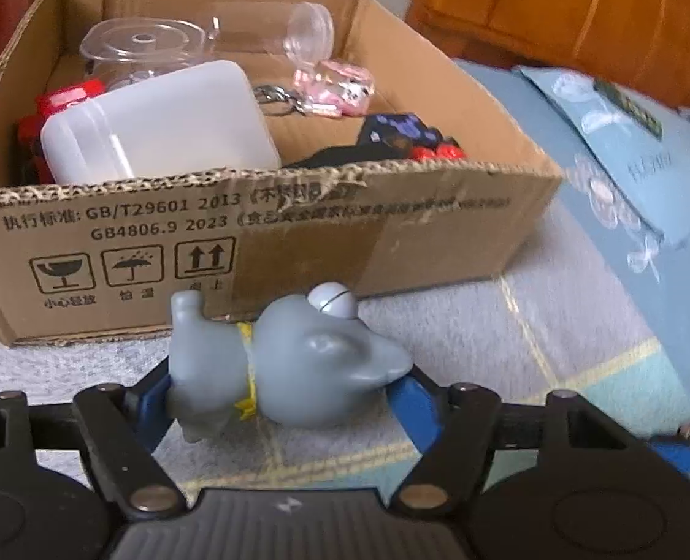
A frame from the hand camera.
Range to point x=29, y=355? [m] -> 0.147 metres, roughly.
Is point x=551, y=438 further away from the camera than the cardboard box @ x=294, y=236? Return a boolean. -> False
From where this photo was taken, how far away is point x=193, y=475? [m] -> I'd estimate 0.144 metres.
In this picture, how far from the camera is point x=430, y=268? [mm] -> 209 millimetres or so.
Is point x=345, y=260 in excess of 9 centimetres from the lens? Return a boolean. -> True
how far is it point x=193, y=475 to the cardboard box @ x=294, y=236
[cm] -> Just about 9.2 centimetres.
